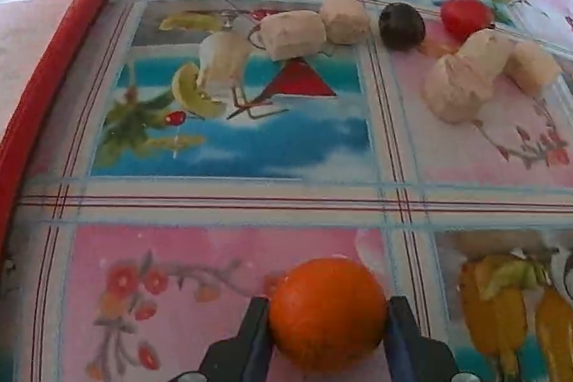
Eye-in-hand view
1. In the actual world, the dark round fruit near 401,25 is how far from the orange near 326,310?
16.1 centimeters.
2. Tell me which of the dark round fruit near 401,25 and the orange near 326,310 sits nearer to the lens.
The orange.
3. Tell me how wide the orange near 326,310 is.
3.3 centimeters.
